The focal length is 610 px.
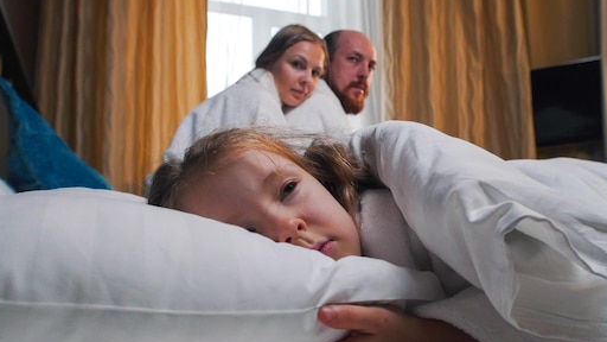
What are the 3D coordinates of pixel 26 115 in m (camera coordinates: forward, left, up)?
(1.47, 0.66, 0.13)

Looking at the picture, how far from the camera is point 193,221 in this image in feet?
1.88

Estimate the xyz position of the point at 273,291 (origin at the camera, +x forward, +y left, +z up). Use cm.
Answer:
(53, 3, -10)

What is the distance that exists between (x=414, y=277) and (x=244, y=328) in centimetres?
19

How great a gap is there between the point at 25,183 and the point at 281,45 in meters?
1.13

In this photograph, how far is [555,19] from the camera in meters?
3.12

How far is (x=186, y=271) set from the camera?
1.68 feet

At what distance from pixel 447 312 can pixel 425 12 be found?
276cm

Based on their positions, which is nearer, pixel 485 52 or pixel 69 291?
pixel 69 291

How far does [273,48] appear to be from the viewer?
224 cm

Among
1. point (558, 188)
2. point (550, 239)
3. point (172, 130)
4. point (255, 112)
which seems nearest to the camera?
point (550, 239)

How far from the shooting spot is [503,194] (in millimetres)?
501

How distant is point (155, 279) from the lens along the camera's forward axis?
0.50 metres

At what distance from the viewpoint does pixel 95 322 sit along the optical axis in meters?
0.48

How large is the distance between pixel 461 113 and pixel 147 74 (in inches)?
60.0

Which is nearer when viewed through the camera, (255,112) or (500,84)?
(255,112)

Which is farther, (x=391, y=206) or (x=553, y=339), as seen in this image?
(x=391, y=206)

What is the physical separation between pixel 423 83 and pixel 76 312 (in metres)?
2.78

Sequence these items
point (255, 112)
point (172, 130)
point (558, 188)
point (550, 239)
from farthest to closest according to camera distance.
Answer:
point (172, 130), point (255, 112), point (558, 188), point (550, 239)

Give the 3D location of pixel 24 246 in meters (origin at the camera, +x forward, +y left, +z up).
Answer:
(0.49, 0.22, -0.06)

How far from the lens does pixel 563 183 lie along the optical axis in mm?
690

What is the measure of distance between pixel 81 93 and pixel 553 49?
91.4 inches

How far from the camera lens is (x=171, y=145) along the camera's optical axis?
193 cm
